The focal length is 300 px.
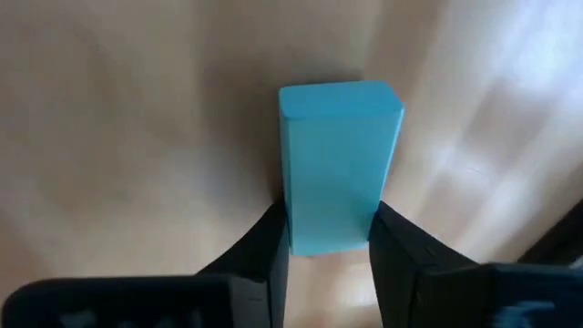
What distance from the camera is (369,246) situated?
100mm

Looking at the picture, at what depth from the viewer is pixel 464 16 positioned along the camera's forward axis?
7.8 centimetres

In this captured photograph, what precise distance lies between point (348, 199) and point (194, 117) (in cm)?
4.9

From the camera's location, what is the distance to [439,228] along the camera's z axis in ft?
0.485

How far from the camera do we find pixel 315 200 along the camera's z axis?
86mm

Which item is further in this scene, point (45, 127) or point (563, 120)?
point (563, 120)

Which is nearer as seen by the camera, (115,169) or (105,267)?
(115,169)

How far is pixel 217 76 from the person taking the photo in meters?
0.075

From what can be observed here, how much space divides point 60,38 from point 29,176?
4.4cm

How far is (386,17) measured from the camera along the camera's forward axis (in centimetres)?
7.4

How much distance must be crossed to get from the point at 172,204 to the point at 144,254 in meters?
0.031

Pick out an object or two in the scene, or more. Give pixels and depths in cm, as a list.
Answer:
- teal block (339, 164): 7.7 cm

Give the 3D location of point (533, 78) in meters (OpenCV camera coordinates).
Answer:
(0.078, -0.029, 0.097)

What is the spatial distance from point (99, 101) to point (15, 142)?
0.084ft

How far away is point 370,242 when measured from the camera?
100mm

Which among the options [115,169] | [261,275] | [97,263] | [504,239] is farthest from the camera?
[504,239]

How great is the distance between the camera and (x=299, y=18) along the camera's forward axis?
2.77 inches

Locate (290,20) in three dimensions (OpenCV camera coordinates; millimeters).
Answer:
(-2, -34, 70)
